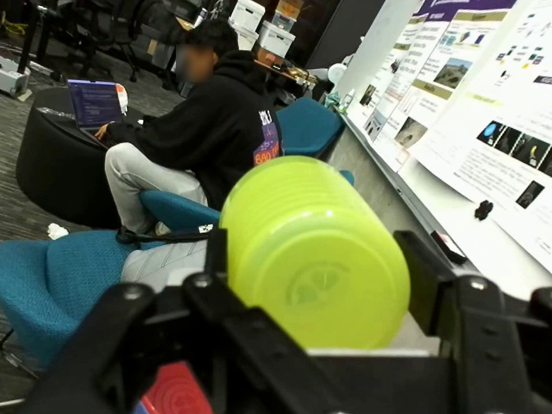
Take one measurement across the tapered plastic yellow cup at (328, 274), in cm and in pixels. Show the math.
Actual size ≈ 8.9 cm
Edge pixels: (237, 183), (391, 337)
Apparent size = √((391 - 237)² + (337 - 183)²) = 218 px
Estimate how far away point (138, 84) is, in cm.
431.1
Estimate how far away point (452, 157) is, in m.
1.398
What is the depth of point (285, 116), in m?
3.022
